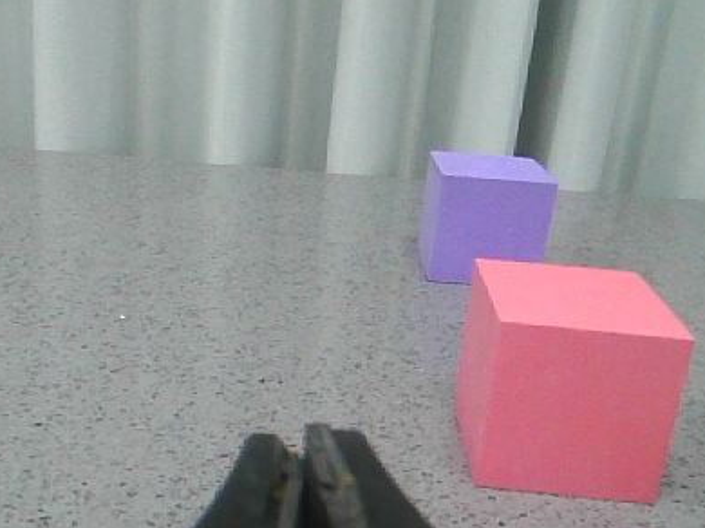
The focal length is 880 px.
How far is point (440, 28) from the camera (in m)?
0.684
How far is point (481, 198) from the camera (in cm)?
46.4
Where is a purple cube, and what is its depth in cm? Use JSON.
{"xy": [488, 203], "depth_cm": 46.6}
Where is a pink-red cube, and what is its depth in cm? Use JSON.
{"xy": [573, 364], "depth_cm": 27.7}
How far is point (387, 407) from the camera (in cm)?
34.1
